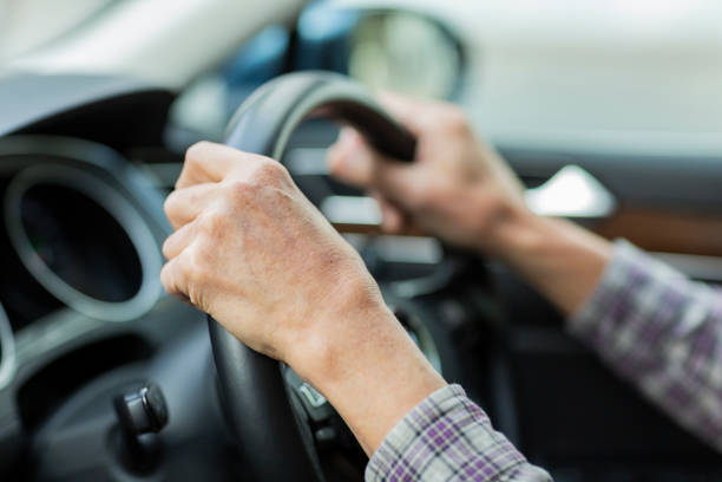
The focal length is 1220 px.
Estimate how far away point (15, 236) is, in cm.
97.4
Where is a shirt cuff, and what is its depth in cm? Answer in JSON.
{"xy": [617, 292], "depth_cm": 113.4}
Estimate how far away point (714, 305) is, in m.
1.138
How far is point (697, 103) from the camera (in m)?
1.652
